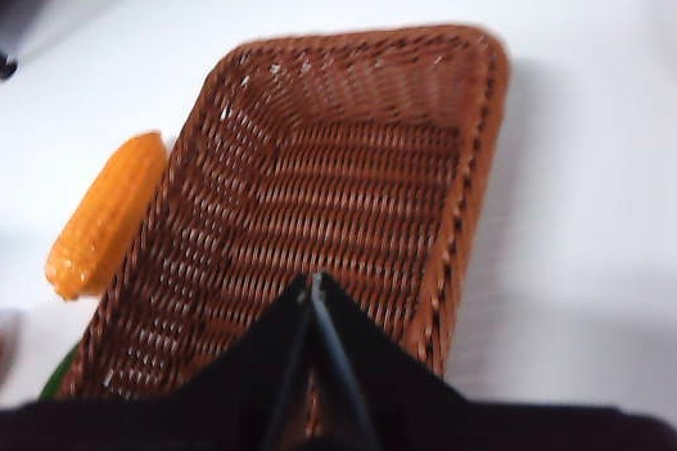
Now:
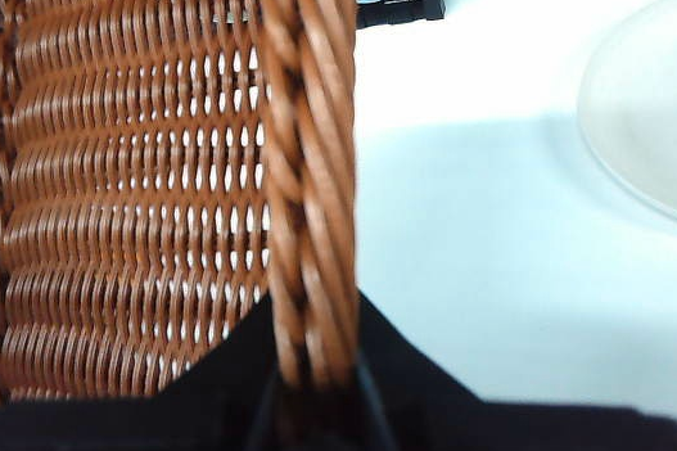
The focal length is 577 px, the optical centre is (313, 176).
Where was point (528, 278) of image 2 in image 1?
[618, 190]
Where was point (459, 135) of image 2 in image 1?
[541, 25]
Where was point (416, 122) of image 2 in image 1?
[490, 12]
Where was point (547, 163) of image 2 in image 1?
[653, 55]
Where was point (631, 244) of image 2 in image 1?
out of view
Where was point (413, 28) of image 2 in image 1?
out of view
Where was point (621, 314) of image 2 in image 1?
out of view
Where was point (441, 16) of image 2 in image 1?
out of view
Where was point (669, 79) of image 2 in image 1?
out of view
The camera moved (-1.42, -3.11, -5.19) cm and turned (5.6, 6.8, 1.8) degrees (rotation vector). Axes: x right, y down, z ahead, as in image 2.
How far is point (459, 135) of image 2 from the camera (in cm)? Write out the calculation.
Same point in image 1: (541, 25)
Lens distortion: small
With the camera's turn undone = (541, 25) rotated by (-5.6, -6.8, -1.8) degrees = (458, 83)
Parallax in y = 83 - 135 = -52 px
Pixels from centre = 83 - 176 = -93 px
Depth = (focal length * move down - pixels from centre * move ahead) / parallax = (577 * (-3.11) - (-93) * (-5.19)) / (-52) = (-1794.47 - 482.67) / (-52) = -2277.14 / (-52) = 43.8 cm
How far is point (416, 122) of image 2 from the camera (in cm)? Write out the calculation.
Same point in image 1: (490, 12)
Lens distortion: small
With the camera's turn undone = (490, 12) rotated by (-5.6, -6.8, -1.8) degrees = (410, 71)
Parallax in y = 71 - 122 = -51 px
Pixels from centre = 71 - 176 = -105 px
Depth = (focal length * move down - pixels from centre * move ahead) / parallax = (577 * (-3.11) - (-105) * (-5.19)) / (-51) = (-1794.47 - 544.95) / (-51) = -2339.42 / (-51) = 45.9 cm
